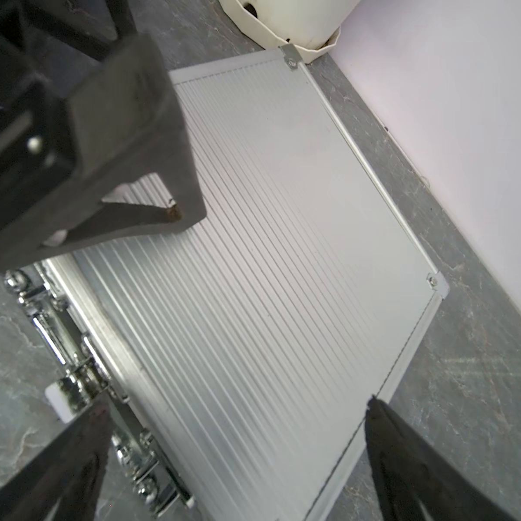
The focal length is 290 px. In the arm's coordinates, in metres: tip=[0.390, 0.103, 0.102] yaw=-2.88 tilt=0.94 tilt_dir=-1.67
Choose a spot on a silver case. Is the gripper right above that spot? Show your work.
Silver case: pixel (267, 293)
Spot straight below the gripper: (185, 408)
Error right in the picture ≈ 0.051 m
Error up in the picture ≈ 0.061 m
Picture right, in the arm's axes = (cos(yaw), sin(yaw)) = (cos(-2.88), sin(-2.88)) = (-0.966, -0.259)
Picture up, in the arm's axes = (-sin(yaw), cos(yaw)) = (0.259, -0.966)
Move = error right × picture right + error up × picture up = 0.051 × (-0.966, -0.259) + 0.061 × (0.259, -0.966) = (-0.033, -0.072) m
New position = tip + move = (0.390, 0.103) + (-0.033, -0.072) = (0.357, 0.031) m
Distance to move = √((-0.033)² + (-0.072)²) = 0.079 m
Lined up (within 0.02 m)? 0.079 ≥ 0.02, so no
